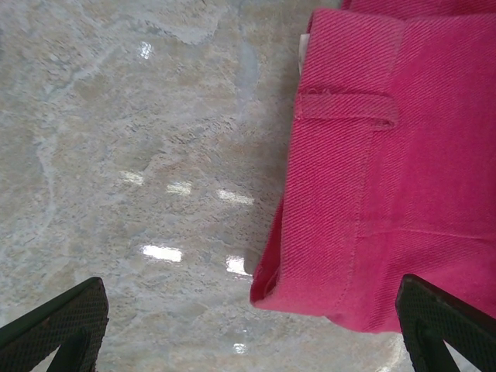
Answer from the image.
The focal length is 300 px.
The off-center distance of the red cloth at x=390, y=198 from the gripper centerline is 69 millimetres to the right.
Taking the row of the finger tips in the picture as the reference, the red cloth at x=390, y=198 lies above it.
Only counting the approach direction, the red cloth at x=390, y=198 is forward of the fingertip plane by 62 millimetres.
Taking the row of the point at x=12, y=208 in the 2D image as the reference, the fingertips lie below it.
